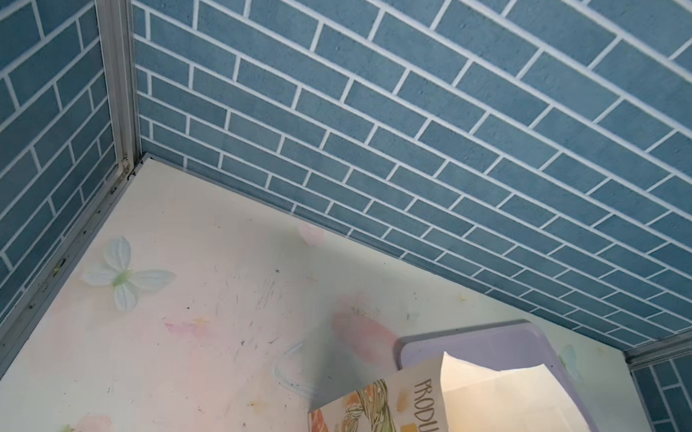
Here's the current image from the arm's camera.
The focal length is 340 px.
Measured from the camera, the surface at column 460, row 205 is 65.3 cm away.
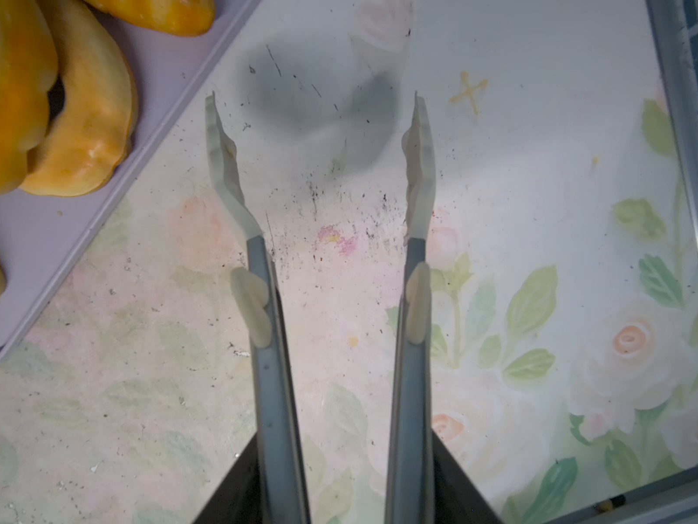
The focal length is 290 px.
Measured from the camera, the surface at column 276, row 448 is 6.9 cm away.
